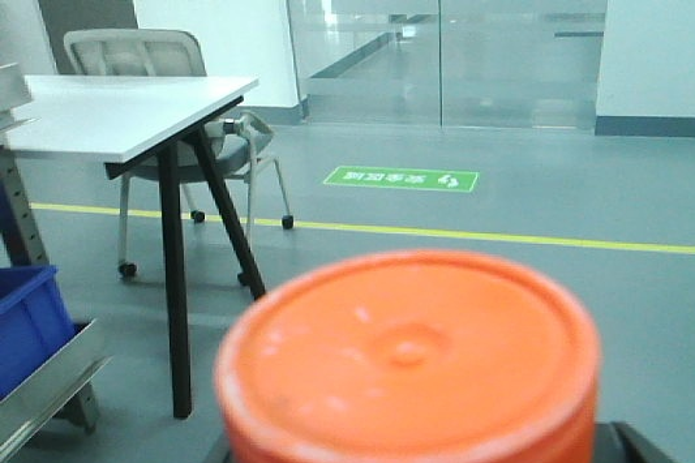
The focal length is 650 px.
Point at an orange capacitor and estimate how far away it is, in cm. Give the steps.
Location: (407, 378)
Endpoints: (230, 438), (592, 438)
Apparent size = 592 − 230 = 362 px
Actual size ≈ 4.1 cm
Depth = focal length × actual size / apparent size = 650 × 4.1 / 362 = 7.4 cm
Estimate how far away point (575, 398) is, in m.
0.07
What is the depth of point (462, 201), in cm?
291.3
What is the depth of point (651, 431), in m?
1.58
